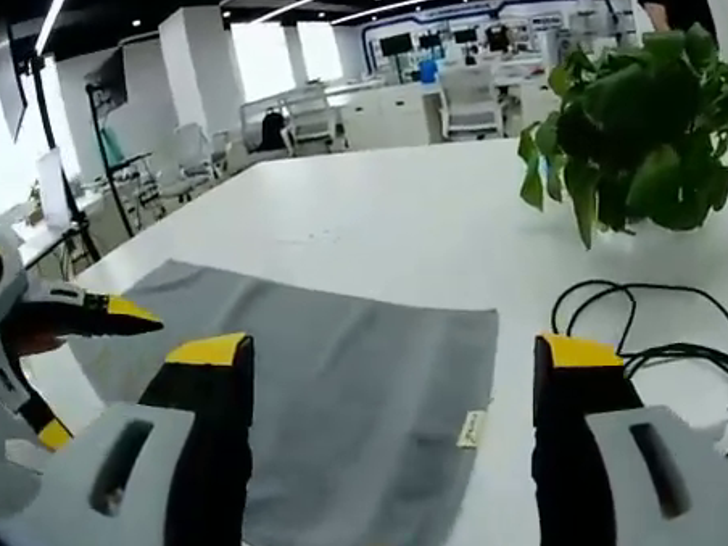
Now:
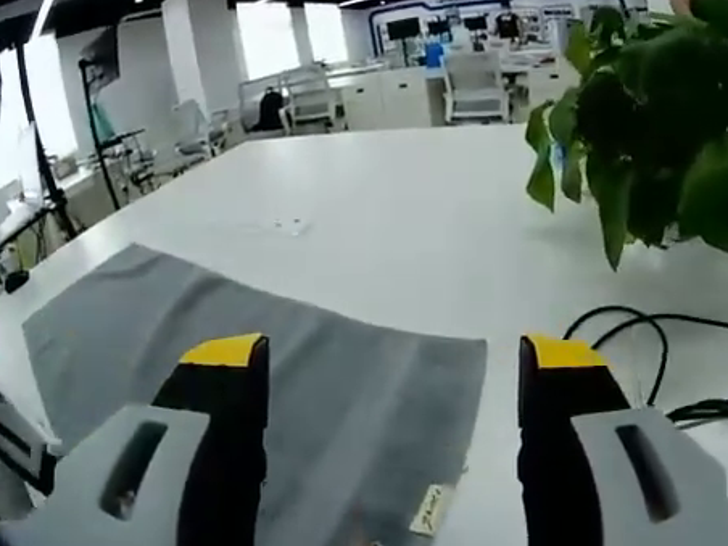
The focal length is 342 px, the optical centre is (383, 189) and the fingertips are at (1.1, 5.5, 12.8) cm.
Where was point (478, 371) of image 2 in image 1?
[493, 331]
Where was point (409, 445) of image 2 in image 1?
[448, 387]
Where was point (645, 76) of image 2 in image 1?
[603, 107]
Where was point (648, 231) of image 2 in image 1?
[616, 220]
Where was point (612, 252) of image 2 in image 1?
[586, 238]
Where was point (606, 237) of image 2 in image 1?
[580, 227]
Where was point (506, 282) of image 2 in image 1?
[506, 267]
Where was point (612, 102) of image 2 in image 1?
[583, 123]
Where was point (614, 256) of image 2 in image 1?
[587, 241]
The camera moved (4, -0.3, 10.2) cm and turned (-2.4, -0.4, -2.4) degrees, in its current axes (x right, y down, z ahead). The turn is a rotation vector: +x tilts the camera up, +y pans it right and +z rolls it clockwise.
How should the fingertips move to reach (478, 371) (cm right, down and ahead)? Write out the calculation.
In image 1: (493, 331)
Lens distortion: too large to triangulate
Depth by eye ≈ 24.9 cm
Right of the camera ≈ 8.0 cm
Down from the camera ≈ 15.3 cm
Offset = (right, down, depth) - fingertips = (8.0, 15.3, 24.9) - (1.1, 5.5, 12.8) = (6.9, 9.8, 12.1) cm
Would the fingertips close on that exact spot? no
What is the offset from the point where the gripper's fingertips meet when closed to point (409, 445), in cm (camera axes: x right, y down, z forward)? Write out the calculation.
In image 1: (448, 387)
Lens distortion: too large to triangulate
Depth by eye ≈ 19.6 cm
Right of the camera ≈ 1.9 cm
Down from the camera ≈ 18.6 cm
Offset = (right, down, depth) - fingertips = (1.9, 18.6, 19.6) - (1.1, 5.5, 12.8) = (0.8, 13.1, 6.8) cm
Would the fingertips close on that exact spot? no
